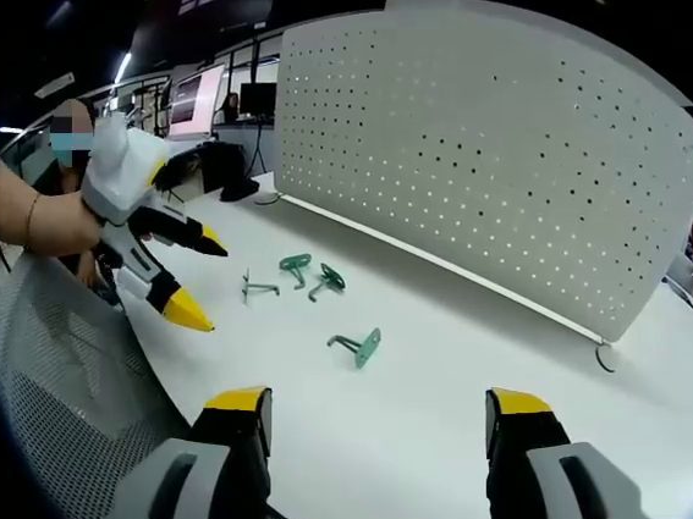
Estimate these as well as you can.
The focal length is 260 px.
Q: Can you tell how far the point at column 245, row 290 is from the camera in centimeters? Number only.
A: 29.9
Q: Are the camera and the point at column 532, row 296 separated by more than 70 centimeters?
A: no
Q: Work out how far the point at column 473, row 376 is from the camera's viewpoint. In centimeters, please. Number only.
A: 21.5
Q: Checking: how far is the point at column 561, row 353 from my camera right now in centimeters? Number only.
A: 22.9
Q: what is distance of the point at column 499, row 133 to the camera
In centimeters, please. Number only.
A: 24.2
Q: I want to know how far the point at column 240, row 346 is from the camera. In centimeters, please. Number only.
A: 23.5
Q: distance camera the point at column 568, row 357
In centimeters, please. Number only.
A: 22.3
